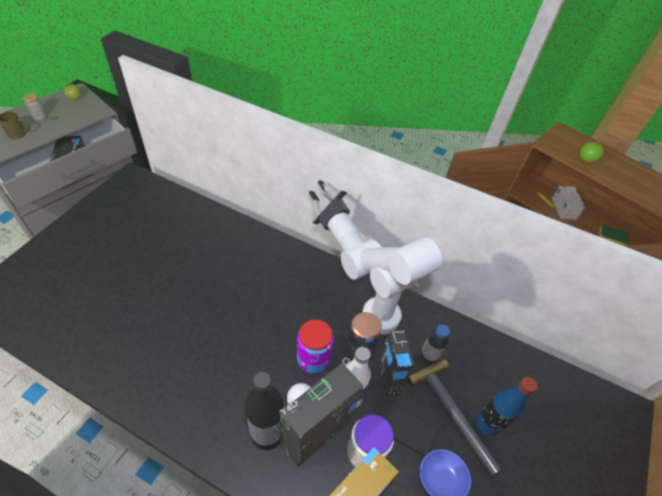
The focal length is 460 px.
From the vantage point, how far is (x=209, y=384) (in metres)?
1.096

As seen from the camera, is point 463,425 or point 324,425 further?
point 463,425

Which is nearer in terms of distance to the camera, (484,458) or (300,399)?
(300,399)

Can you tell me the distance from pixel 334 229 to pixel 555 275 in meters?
0.569

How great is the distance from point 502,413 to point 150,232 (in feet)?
3.559

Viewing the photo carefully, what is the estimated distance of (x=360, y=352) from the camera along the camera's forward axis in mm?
932

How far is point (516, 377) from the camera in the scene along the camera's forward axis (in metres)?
1.179

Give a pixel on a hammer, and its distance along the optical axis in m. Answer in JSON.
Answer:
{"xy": [453, 411], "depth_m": 1.081}

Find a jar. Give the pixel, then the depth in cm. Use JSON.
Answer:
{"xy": [369, 438], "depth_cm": 92.4}

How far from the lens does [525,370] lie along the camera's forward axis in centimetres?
119.3

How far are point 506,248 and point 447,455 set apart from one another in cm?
52.6

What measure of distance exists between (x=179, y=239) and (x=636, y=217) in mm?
1946

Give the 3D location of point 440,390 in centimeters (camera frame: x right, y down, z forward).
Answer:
(26.6, 34.7, 111.2)

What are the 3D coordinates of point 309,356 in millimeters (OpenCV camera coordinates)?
(-52, 257, 1067)

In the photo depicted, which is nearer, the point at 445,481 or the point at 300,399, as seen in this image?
the point at 300,399

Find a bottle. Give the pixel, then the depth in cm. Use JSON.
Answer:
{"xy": [505, 407], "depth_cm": 97.0}

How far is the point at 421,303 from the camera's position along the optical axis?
4.266 feet

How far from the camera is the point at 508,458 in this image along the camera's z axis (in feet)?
3.426

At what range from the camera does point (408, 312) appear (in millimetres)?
1278

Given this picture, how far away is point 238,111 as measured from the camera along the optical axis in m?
1.303
